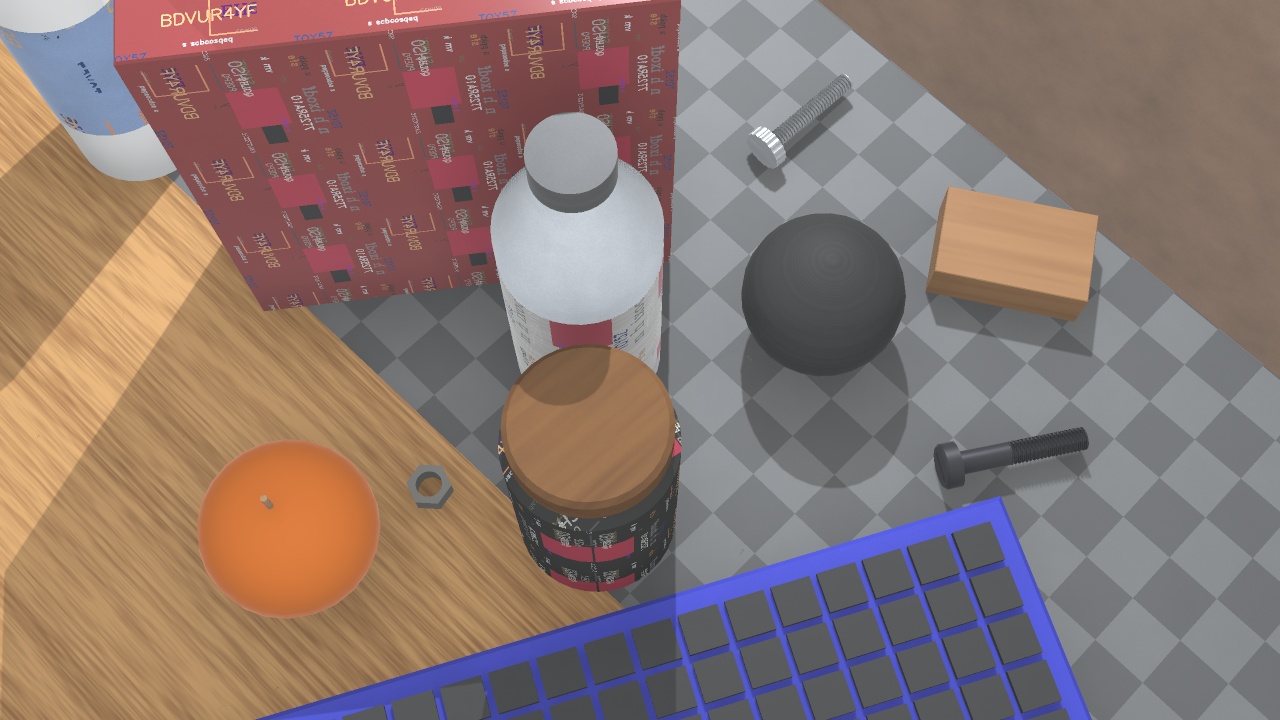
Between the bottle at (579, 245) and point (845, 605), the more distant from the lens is point (845, 605).
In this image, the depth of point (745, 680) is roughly 55.3 cm.
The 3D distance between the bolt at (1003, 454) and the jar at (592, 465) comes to 19.8 cm.
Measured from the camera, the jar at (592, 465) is 47.4 cm away.
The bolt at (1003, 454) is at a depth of 58.6 cm.
